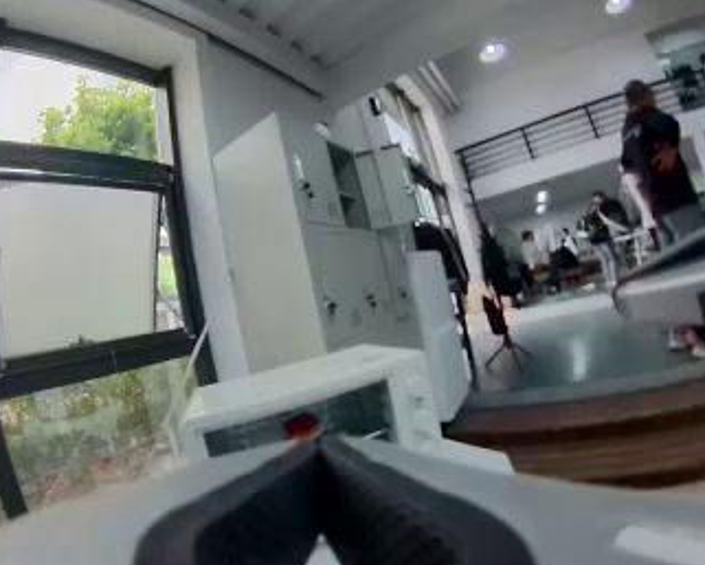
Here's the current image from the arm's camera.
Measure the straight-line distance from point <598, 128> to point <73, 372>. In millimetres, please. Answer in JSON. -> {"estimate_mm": 7994}
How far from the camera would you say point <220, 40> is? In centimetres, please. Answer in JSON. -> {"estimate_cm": 149.6}
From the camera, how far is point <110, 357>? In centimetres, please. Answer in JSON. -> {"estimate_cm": 103.3}
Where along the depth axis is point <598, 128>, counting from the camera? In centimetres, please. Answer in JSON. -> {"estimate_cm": 541.0}
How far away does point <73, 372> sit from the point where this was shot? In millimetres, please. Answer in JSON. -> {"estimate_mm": 905}
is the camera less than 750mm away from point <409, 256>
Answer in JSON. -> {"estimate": false}
